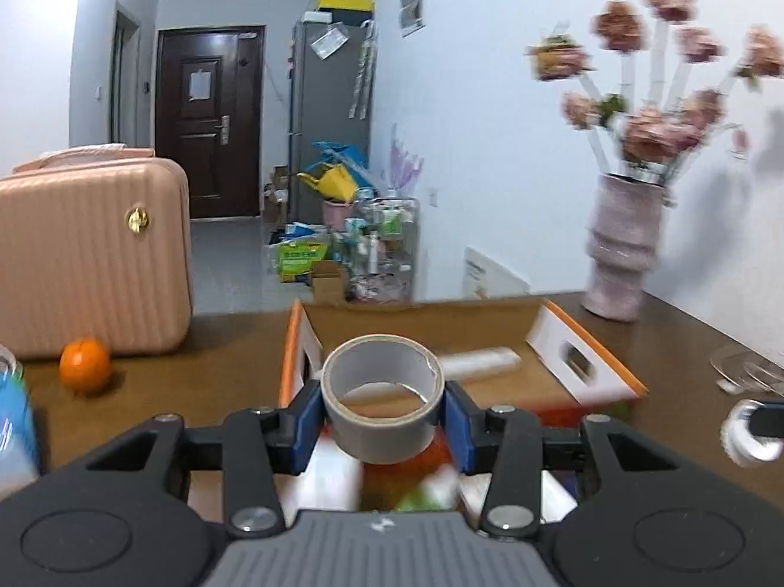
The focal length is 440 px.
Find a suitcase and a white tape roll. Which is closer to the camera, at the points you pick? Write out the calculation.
Suitcase: pixel (78, 242), depth ≈ 41.0 cm
White tape roll: pixel (368, 358), depth ≈ 15.5 cm
Compare the depths: 15.5 < 41.0
Closer to the camera: white tape roll
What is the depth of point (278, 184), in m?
4.045
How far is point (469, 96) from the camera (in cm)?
160.0
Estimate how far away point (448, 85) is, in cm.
176.4
